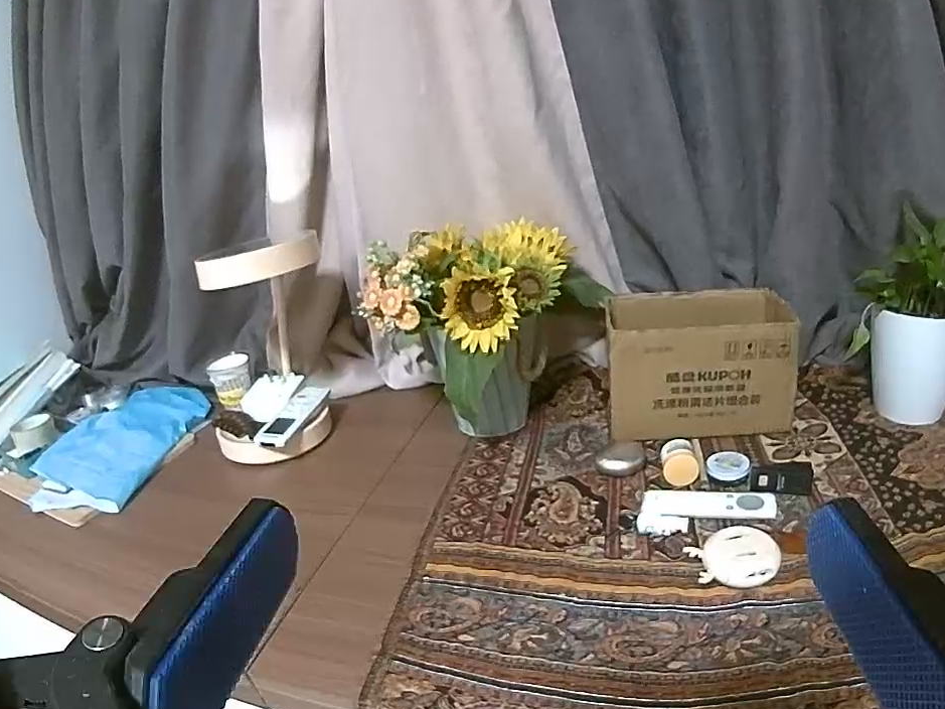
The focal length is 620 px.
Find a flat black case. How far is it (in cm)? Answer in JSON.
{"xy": [780, 478], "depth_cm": 61.7}
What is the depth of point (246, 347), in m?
0.99
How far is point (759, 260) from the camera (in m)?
0.84
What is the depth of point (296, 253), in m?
0.73
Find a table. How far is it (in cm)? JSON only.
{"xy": [358, 498], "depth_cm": 68.3}
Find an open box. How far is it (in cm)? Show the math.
Position in the image: (700, 364)
Endpoints: (608, 369), (798, 360)
Size in pixels = √((798 − 608)² + (369 − 360)²) = 190 px
Actual size ≈ 23.3 cm
Depth = focal length × actual size ÷ size in pixels = 620 × 23.3 ÷ 190 = 76.0 cm
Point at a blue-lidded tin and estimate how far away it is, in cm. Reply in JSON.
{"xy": [727, 466], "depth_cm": 65.5}
